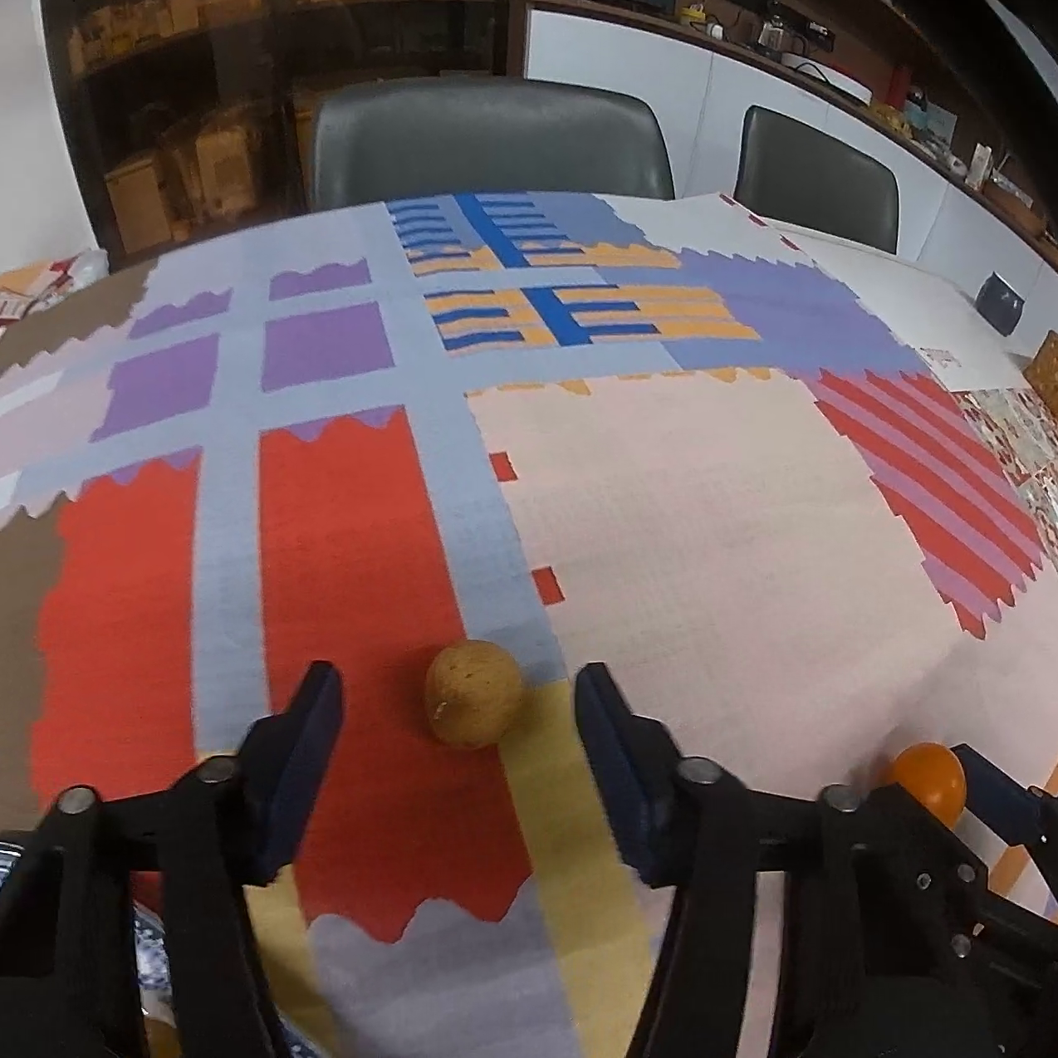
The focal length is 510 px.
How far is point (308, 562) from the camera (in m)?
0.16
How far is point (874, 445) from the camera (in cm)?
20.3
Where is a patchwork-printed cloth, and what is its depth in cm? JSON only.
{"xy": [567, 429], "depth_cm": 19.5}
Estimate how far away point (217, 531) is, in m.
0.17
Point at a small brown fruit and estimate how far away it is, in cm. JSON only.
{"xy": [474, 681], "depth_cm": 11.7}
